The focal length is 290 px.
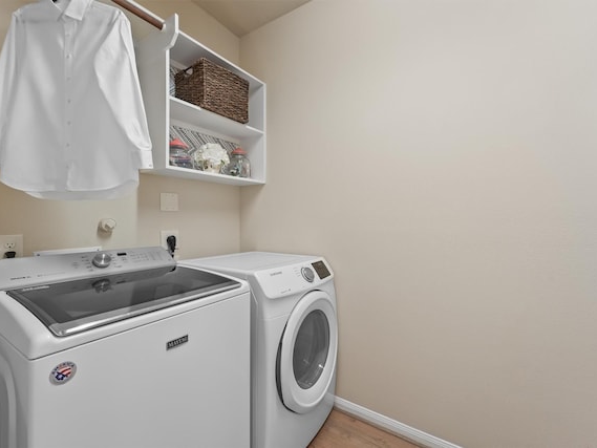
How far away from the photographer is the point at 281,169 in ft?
6.60

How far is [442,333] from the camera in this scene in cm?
145

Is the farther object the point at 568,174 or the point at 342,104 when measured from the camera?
the point at 342,104

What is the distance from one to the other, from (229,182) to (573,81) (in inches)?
70.8

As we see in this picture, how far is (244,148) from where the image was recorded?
218 cm

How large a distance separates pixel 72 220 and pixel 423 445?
205 centimetres

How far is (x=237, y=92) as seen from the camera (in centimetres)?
183

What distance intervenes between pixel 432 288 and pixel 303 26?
1786 millimetres

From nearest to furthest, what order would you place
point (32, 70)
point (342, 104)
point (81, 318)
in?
point (81, 318) < point (32, 70) < point (342, 104)

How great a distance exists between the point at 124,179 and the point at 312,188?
108 cm

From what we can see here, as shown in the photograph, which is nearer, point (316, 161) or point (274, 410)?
point (274, 410)

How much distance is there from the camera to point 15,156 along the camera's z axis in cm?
103

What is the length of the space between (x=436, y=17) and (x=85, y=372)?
6.54 feet

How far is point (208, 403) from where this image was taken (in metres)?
1.05

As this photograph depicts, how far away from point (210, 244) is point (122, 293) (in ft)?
3.27

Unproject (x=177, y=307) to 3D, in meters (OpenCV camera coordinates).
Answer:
(-0.39, 0.27, 0.95)

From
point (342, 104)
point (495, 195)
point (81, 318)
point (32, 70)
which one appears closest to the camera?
point (81, 318)

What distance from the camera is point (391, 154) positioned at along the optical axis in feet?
5.20

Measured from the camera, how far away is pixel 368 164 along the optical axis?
1.66 m

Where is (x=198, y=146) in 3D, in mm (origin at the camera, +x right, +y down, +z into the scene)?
(-642, -501, 1882)

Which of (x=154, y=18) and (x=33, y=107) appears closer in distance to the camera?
(x=33, y=107)

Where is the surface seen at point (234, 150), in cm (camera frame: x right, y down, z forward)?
(-44, -50, 199)

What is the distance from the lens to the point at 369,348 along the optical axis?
5.46 feet
